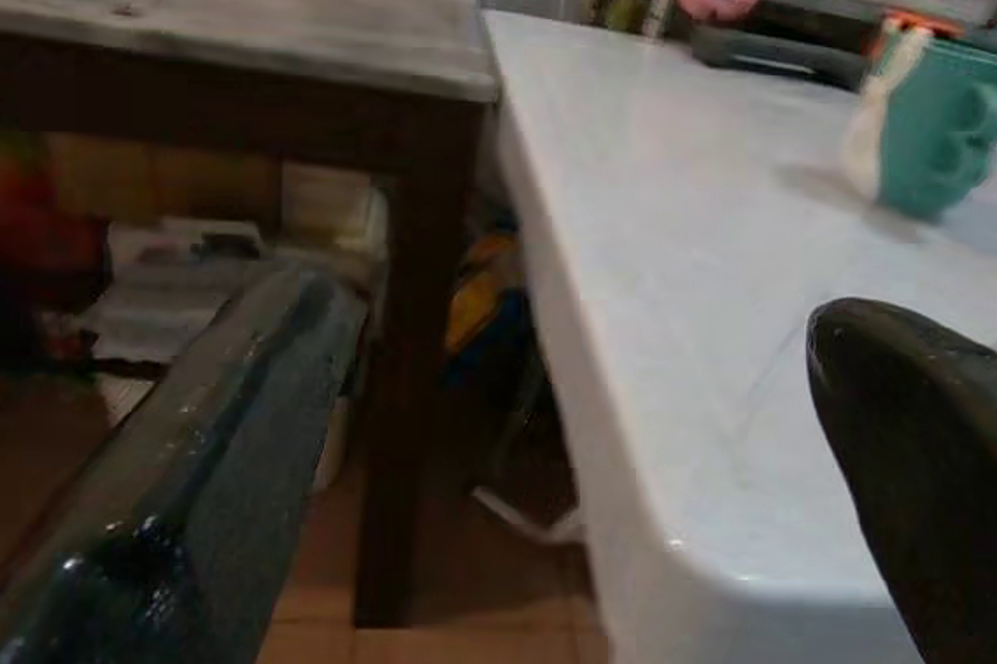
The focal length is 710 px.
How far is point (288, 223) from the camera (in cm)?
110.1
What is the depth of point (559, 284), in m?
0.299
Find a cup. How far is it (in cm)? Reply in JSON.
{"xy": [945, 121], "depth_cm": 38.0}
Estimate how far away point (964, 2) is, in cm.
87.9
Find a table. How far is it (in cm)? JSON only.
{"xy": [701, 256], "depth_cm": 32.5}
